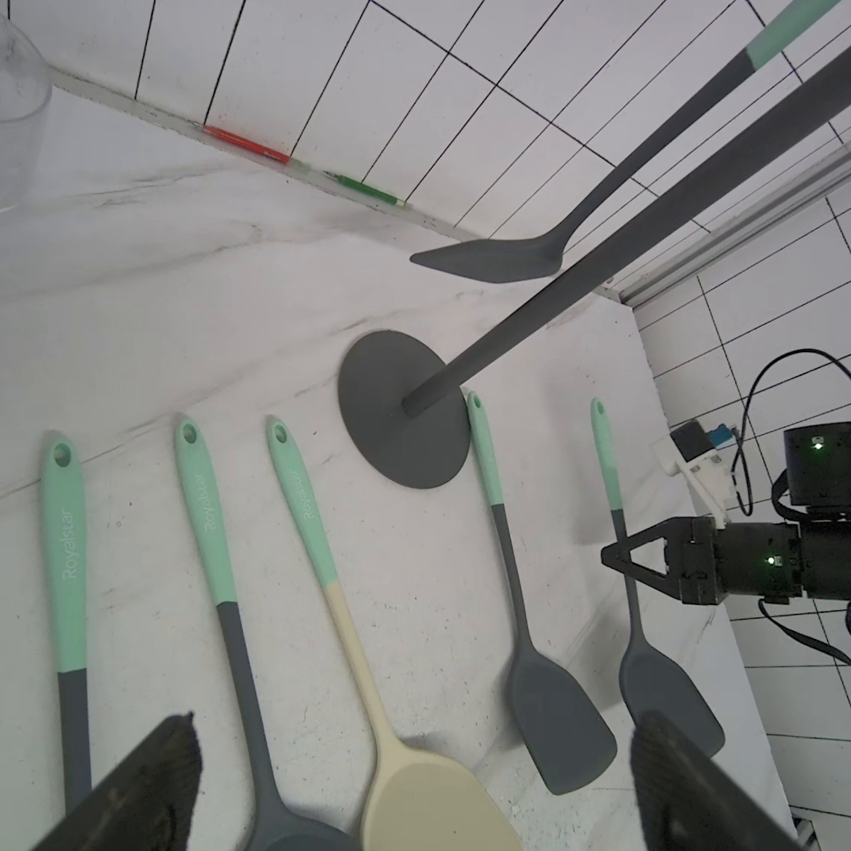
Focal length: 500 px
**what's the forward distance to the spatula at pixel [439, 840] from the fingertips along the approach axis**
111 millimeters

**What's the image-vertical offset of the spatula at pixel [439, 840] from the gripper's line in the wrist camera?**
251 millimeters down

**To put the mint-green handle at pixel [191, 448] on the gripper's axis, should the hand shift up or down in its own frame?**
Down

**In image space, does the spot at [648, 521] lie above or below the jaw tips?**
Above

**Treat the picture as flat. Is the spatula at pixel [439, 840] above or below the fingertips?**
Below

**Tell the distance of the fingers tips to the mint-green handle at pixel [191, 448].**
260 millimeters

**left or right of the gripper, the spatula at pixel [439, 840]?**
Right

